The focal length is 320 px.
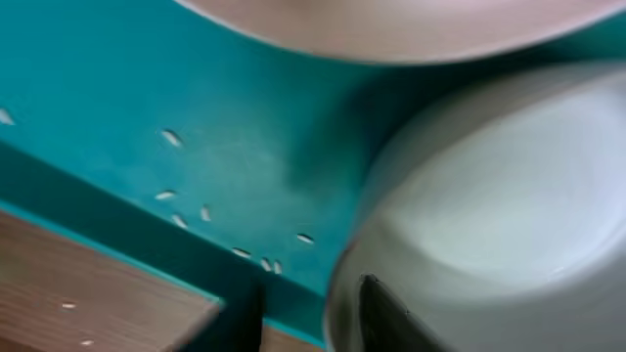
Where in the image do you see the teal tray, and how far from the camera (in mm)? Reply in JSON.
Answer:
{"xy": [245, 147], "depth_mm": 111}

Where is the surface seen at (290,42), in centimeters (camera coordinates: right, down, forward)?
(-0.5, -3.2, 7.8)

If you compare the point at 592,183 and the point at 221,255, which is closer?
the point at 592,183

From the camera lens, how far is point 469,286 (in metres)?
0.122

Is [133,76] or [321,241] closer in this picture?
[133,76]

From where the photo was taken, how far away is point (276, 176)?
0.381 ft

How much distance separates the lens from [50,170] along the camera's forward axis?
0.121 meters

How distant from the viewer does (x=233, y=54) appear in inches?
3.77

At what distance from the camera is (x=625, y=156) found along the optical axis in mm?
95

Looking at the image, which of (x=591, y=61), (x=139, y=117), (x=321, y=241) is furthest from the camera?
(x=321, y=241)

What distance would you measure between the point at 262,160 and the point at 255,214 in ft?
0.081

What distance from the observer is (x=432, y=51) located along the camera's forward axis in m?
0.077

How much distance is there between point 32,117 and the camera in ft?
0.366

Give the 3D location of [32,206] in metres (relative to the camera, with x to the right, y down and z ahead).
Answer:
(-0.101, 0.012, 0.115)

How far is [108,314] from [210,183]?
115 millimetres

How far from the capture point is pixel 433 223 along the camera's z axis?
4.35 inches

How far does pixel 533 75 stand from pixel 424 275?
0.074m

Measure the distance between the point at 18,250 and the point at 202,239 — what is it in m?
0.098
